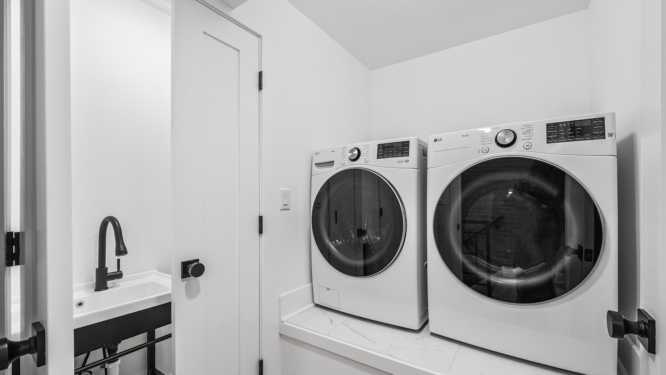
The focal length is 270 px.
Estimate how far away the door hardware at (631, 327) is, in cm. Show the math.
Endpoints: (607, 331), (655, 331)
Real size: about 10.2 cm
Size in pixels = 655 - 607 = 48 px
Distance from the camera = focal length * real size / size in pixels = 270 * 10.2 / 48 = 57.4 cm
